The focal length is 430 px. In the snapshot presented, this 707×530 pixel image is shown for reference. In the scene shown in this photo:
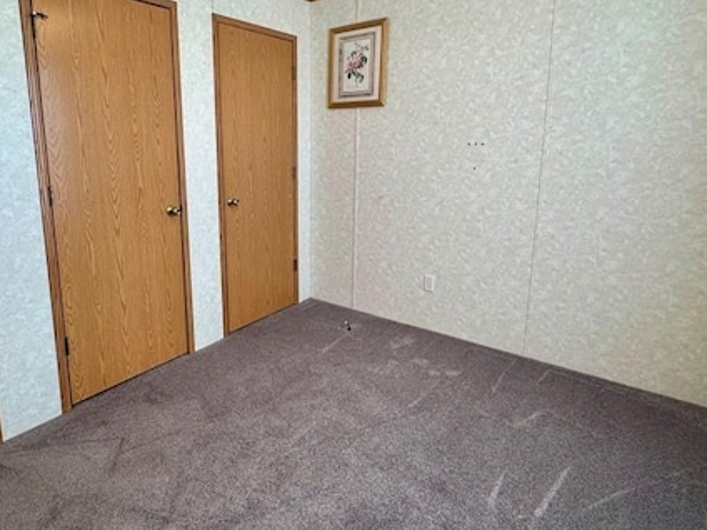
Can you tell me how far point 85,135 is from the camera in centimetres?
190

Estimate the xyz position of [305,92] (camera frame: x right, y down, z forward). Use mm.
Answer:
(-394, -1395, 3278)

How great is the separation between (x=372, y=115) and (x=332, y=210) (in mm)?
813

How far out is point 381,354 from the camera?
2.88 metres

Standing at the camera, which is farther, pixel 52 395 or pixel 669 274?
pixel 669 274

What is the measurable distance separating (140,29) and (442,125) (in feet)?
6.30

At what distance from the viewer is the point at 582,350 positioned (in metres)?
2.74

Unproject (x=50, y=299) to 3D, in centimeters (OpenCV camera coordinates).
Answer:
(-148, 17, 192)

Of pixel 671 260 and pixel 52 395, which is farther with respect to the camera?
pixel 671 260

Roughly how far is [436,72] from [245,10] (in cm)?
133

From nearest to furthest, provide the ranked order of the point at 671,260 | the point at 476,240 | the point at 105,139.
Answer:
1. the point at 105,139
2. the point at 671,260
3. the point at 476,240

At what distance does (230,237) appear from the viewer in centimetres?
291

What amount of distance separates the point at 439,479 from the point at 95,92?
236 cm

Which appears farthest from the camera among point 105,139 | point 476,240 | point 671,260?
point 476,240

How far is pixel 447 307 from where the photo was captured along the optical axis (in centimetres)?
312

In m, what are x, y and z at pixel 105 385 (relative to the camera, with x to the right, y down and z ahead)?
(-1.38, 0.67, 2.28)

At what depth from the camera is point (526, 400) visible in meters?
2.50

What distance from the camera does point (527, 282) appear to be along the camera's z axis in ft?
9.17

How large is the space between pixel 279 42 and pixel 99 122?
1547mm

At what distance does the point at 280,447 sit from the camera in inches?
78.5

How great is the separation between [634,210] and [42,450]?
10.1 feet

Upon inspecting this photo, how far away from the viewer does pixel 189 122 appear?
7.91 ft

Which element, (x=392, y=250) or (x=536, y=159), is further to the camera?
(x=392, y=250)
